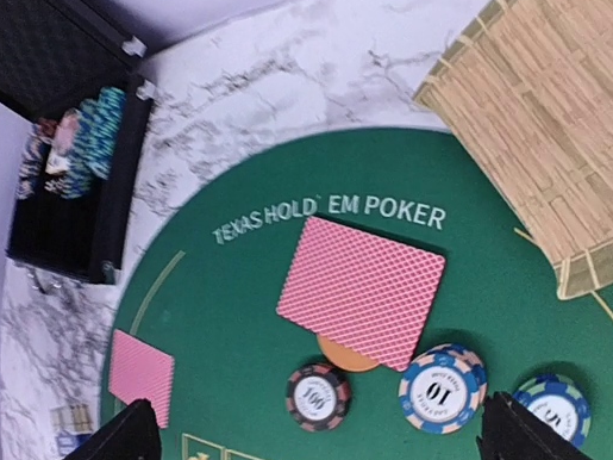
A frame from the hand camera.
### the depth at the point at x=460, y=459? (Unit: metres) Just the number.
0.178

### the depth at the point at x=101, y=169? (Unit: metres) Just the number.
0.366

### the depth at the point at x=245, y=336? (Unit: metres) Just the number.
0.264

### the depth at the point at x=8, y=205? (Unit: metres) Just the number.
0.605

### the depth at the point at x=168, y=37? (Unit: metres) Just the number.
0.394

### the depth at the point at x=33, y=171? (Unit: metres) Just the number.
0.481

